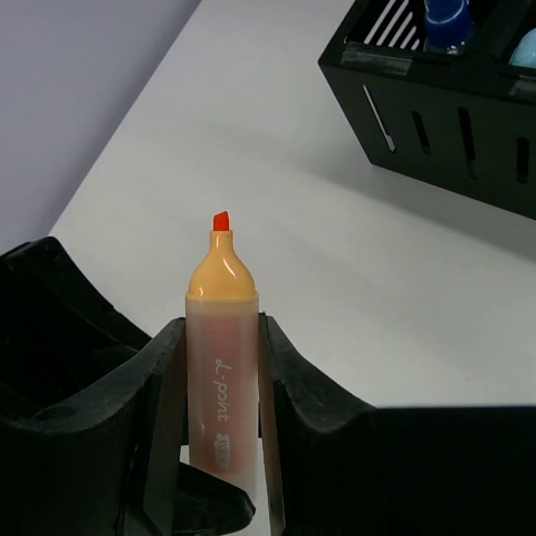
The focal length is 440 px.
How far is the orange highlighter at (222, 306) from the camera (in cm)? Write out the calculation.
True size ≈ 8.6 cm
Opposite edges: (222, 213), (222, 478)
Size in the image = 478 - 213 = 265 px
Depth = focal length * true size / size in the image = 440 * 8.6 / 265 = 14.3 cm
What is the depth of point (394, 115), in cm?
28.3
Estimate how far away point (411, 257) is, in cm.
33.4
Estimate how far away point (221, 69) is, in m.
0.521
